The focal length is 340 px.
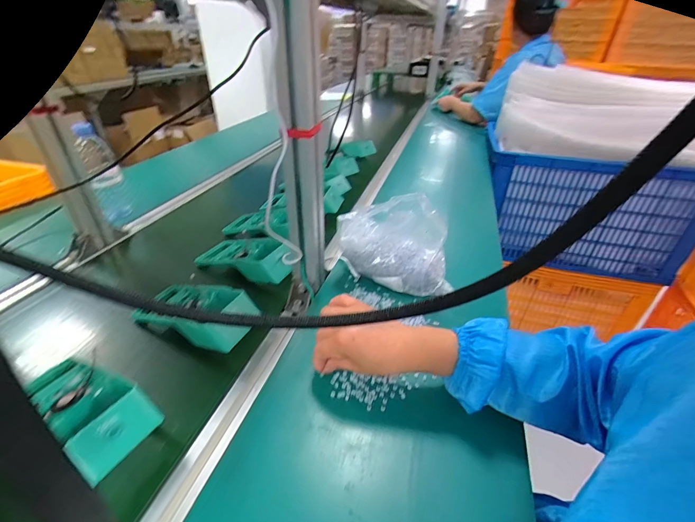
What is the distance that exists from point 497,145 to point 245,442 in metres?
1.148

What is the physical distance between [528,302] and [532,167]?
54.3cm

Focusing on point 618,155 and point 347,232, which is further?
point 618,155

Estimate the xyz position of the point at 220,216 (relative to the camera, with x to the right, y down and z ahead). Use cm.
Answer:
(-32.2, -11.2, 86.3)

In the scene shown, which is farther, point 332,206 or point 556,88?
point 556,88

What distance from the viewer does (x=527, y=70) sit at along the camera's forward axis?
108.9cm

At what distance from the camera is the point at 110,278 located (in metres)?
0.674

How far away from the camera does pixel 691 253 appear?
107.2 cm

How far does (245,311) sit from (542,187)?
1065 millimetres

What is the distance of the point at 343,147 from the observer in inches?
45.05

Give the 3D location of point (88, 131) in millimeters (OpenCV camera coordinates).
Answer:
(-519, -259, 683)

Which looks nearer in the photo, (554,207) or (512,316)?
(554,207)

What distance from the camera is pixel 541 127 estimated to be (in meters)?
1.045

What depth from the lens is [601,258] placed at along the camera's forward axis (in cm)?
116.6

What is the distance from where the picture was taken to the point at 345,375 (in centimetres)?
42.6

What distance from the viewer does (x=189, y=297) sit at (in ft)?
1.745

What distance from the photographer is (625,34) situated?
190.8 centimetres

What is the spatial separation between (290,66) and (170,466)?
1.476 feet

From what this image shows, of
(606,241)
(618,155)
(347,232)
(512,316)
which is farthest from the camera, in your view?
(512,316)

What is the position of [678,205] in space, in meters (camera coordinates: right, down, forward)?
(0.982, -0.165, 1.010)

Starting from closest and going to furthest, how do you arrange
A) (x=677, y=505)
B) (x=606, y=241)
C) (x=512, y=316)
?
(x=677, y=505) < (x=606, y=241) < (x=512, y=316)

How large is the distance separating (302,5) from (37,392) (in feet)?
1.675

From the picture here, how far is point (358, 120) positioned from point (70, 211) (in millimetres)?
2060
